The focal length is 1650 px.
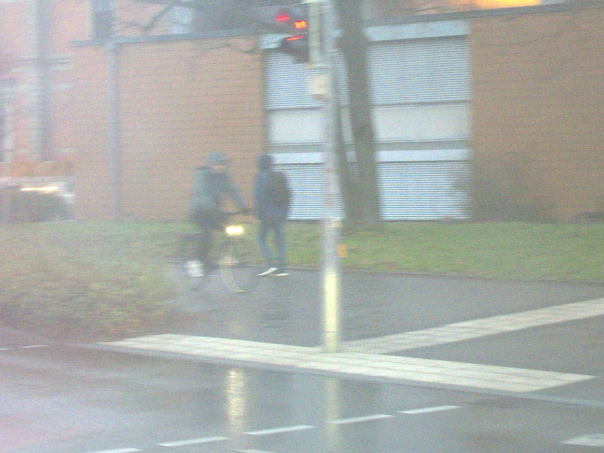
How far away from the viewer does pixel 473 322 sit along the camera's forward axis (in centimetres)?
1737

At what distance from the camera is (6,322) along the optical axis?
18316mm

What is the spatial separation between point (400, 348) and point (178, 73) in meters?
28.8

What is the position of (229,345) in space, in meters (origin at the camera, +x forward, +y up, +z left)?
(16.25, -1.16, 0.72)

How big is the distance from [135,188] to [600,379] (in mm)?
32024

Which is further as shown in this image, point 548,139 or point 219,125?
point 219,125

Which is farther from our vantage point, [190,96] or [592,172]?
[190,96]

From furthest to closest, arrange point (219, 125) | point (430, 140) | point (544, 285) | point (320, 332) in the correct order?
point (219, 125), point (430, 140), point (544, 285), point (320, 332)

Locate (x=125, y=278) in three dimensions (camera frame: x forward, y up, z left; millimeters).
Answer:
(17867, -561, 1906)

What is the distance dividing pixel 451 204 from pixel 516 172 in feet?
6.66

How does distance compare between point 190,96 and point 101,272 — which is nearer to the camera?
point 101,272

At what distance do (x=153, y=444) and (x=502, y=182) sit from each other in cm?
2811

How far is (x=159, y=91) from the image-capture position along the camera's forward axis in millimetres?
43787

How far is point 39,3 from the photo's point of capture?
248 feet

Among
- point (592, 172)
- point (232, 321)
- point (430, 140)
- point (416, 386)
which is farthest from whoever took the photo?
point (430, 140)

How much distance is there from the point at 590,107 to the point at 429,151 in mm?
4243

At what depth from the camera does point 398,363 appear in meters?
14.3

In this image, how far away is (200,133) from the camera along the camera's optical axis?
141ft

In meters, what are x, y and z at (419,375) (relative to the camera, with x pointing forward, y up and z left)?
(13.66, -1.22, -0.97)

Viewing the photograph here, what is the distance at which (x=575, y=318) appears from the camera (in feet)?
56.2

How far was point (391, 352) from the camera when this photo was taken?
1538 cm

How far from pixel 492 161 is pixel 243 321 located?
20.7m

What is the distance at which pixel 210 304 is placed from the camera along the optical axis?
60.7 ft
